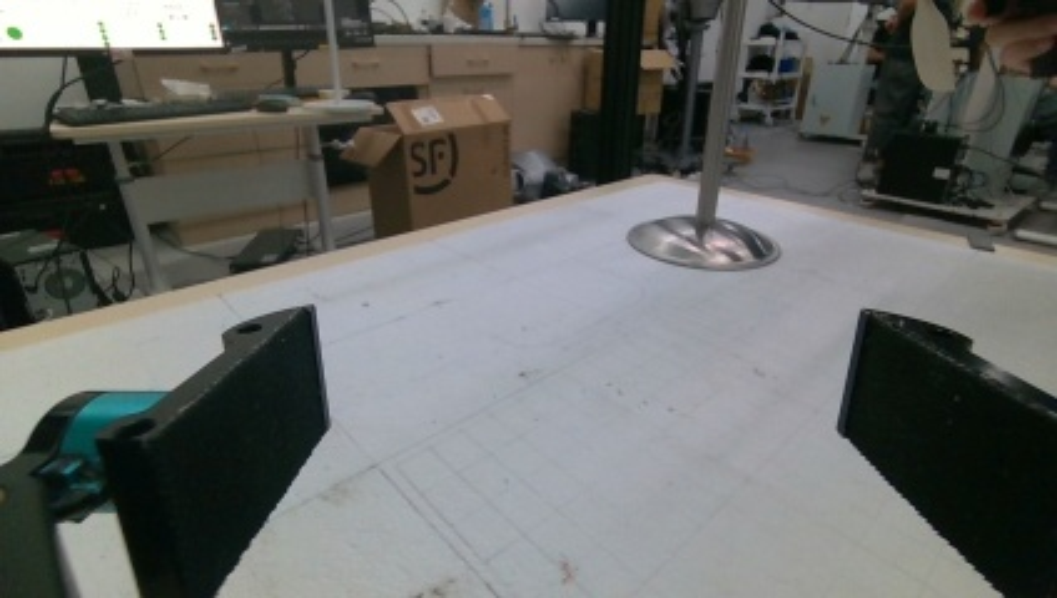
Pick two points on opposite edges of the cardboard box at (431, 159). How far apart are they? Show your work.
Actual size ≈ 53.3 cm
Endpoints: (370, 174), (510, 141)
Size in the image = √((510 - 370)² + (174 - 141)²) = 144 px
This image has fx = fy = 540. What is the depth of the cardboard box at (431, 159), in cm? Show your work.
Distance = focal length · actual size / size in the image = 540 · 53.3 / 144 = 199.9 cm
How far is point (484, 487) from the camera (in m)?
0.250
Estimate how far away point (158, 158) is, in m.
1.936
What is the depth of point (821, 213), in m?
0.691
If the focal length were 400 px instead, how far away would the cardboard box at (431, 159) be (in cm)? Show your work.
Distance = focal length · actual size / size in the image = 400 · 53.3 / 144 = 148.1 cm
